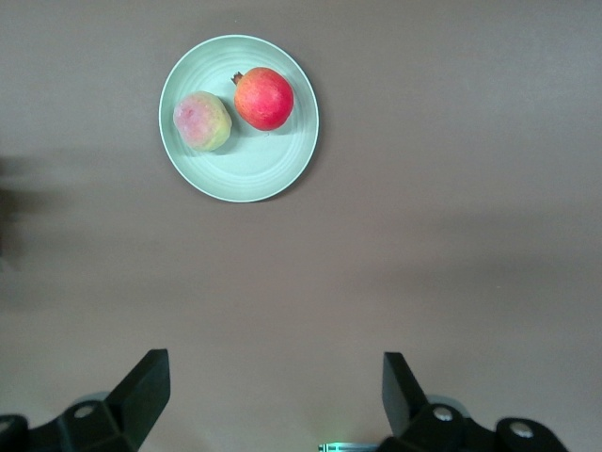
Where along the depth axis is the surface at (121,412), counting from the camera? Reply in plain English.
It's about 113 mm away.
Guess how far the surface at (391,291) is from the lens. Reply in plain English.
Roughly 584 mm.
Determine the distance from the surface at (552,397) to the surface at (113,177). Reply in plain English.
Best guess: 812 mm.
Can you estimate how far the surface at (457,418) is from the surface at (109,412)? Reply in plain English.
About 103 mm.
